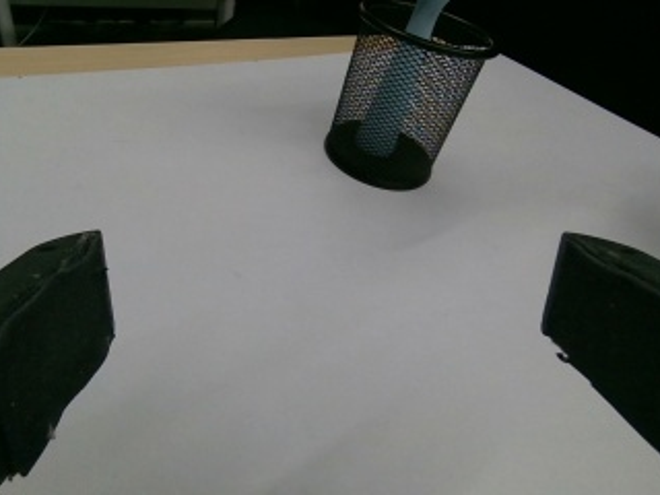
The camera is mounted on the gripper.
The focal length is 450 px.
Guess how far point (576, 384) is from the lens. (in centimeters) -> Measured from the camera, point (576, 384) is 23.2 cm away.
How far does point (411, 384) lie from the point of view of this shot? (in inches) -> Point (411, 384) lies at roughly 8.1 in from the camera.
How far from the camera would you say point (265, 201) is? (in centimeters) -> The camera is separated from point (265, 201) by 27.2 cm.
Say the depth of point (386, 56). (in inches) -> Looking through the camera, point (386, 56) is about 10.4 in away.
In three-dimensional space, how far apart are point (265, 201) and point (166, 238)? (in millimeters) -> Point (166, 238) lies at a distance from point (265, 201) of about 67 mm.
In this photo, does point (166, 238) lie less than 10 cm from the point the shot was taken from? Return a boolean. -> False
